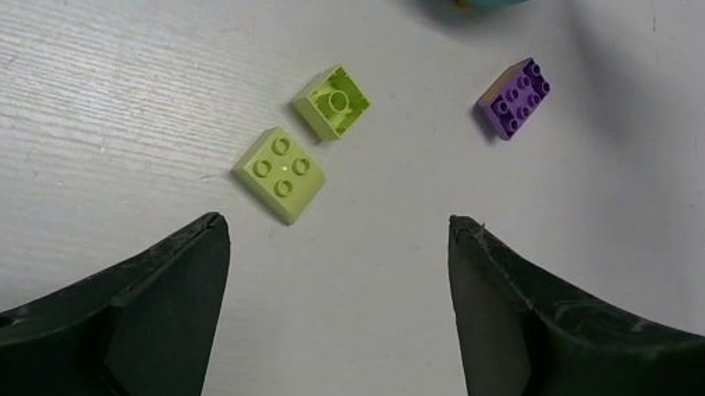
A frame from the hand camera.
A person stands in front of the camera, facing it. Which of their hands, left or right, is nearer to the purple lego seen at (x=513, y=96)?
left
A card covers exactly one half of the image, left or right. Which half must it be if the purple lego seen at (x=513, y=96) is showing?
left
